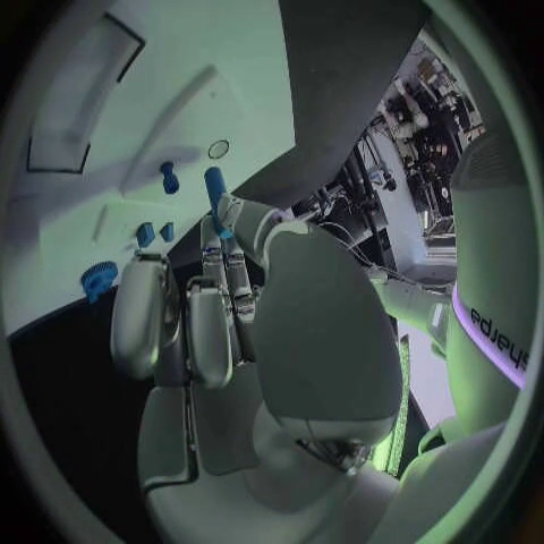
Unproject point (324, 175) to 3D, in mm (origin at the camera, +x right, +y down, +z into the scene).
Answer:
(179, -244, 430)

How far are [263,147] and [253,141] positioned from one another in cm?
2.6

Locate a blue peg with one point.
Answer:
(214, 196)

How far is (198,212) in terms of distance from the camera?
0.222 m

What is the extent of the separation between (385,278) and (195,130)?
0.532 meters

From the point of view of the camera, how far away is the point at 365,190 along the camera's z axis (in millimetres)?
488

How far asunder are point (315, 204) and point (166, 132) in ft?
4.888

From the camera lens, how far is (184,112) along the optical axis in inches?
2.87

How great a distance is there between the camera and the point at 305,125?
0.165 meters

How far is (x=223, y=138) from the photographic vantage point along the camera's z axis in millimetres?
118

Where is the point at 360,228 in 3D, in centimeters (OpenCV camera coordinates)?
(82.9, -30.8, 120.1)

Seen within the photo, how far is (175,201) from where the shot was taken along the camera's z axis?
6.08 inches

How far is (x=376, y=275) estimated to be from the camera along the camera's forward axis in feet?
1.343

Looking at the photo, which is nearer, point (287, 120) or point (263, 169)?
point (287, 120)

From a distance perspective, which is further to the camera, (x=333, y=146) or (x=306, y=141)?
(x=333, y=146)

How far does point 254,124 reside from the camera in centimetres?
12.4

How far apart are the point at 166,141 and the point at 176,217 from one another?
11.8 cm

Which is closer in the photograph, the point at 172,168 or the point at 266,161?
the point at 172,168
